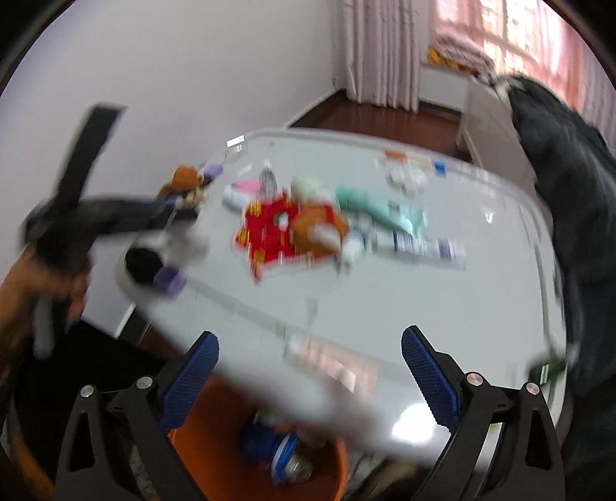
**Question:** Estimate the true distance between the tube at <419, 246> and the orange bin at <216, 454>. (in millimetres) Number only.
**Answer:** 464

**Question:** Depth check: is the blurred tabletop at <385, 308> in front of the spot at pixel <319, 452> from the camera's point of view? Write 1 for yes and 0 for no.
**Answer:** 1

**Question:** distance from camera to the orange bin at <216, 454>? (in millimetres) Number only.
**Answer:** 299

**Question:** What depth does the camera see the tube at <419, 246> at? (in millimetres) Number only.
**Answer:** 247

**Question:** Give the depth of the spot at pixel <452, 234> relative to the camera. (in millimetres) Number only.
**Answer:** 263

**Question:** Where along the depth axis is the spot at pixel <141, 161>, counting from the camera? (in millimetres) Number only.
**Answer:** 461

